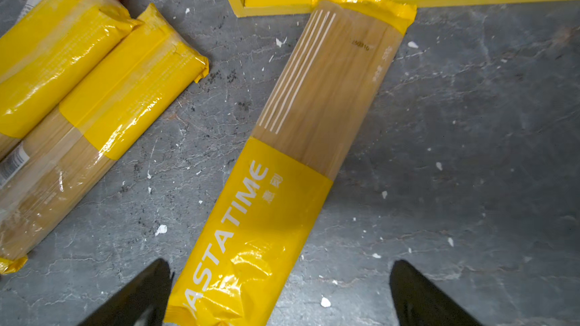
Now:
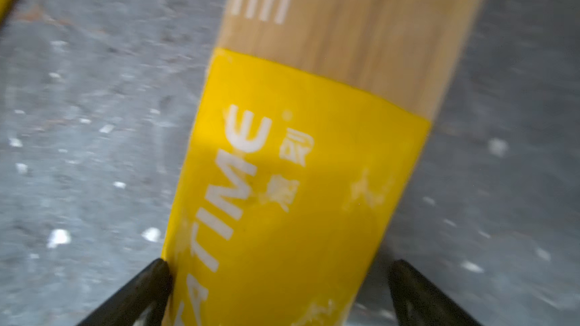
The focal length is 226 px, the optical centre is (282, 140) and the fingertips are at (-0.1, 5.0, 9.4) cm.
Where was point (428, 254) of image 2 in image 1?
[355, 248]
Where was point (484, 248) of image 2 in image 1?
[381, 245]
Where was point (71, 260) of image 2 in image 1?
[166, 243]
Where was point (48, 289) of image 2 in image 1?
[149, 260]
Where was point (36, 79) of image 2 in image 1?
[168, 146]
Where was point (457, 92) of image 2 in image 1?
[365, 167]
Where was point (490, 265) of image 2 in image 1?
[384, 255]
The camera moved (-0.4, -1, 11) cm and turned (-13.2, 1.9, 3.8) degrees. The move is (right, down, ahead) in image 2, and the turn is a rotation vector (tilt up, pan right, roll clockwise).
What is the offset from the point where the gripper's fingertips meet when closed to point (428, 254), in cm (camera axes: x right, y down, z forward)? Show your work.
In image 1: (355, 248)
Lens distortion: small
With the camera's turn undone = (355, 248) rotated by (13.2, -1.9, -3.8) degrees = (346, 184)
Disparity in x = 346 - 428 = -82 px
Pixels from centre = 346 - 282 = 64 px
Depth = (focal length * move right - pixels from centre * move ahead) / disparity = (226 * (-0.4) - 64 * 11) / (-82) = (-90.4 - 704) / (-82) = -794.4 / (-82) = 9.7 cm
Right of the camera ~ 6.3 cm
Down from the camera ~ 4.6 cm
Offset = (right, down, depth) - fingertips = (6.3, 4.6, 9.7) - (-0.1, 5.0, 9.4) = (6.4, -0.4, 0.3) cm
Would closing now pinch that exact spot? no
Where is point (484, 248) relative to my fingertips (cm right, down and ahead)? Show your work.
In image 1: (381, 245)
Lens distortion: small
With the camera's turn undone = (381, 245) rotated by (13.2, -1.9, -3.8) degrees = (370, 180)
Disparity in x = 370 - 484 = -114 px
Pixels from centre = 370 - 282 = 88 px
Depth = (focal length * move right - pixels from centre * move ahead) / disparity = (226 * (-0.4) - 88 * 11) / (-114) = (-90.4 - 968) / (-114) = -1058.4 / (-114) = 9.3 cm
Right of the camera ~ 8.4 cm
Down from the camera ~ 4.2 cm
Offset = (right, down, depth) - fingertips = (8.4, 4.2, 9.3) - (-0.1, 5.0, 9.4) = (8.5, -0.8, -0.1) cm
Would closing now pinch that exact spot? no
